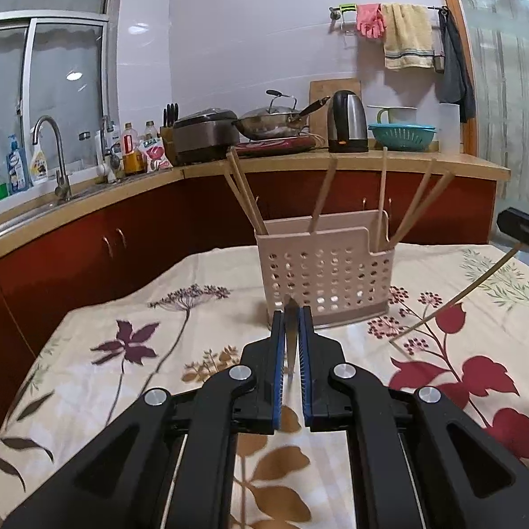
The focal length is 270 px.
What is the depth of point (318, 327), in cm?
37.9
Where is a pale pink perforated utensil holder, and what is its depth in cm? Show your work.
Location: (328, 269)
Endpoints: (262, 277), (392, 263)
Span in pixels = √((392 - 262)² + (277 - 263)²) = 131 px
Real span ≈ 17.9 cm
Distance = focal length · real span / span in pixels = 270 · 17.9 / 131 = 36.9 cm
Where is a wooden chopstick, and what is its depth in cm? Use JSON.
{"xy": [319, 209], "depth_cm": 30.3}
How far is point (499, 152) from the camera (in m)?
1.171
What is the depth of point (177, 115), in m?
1.218
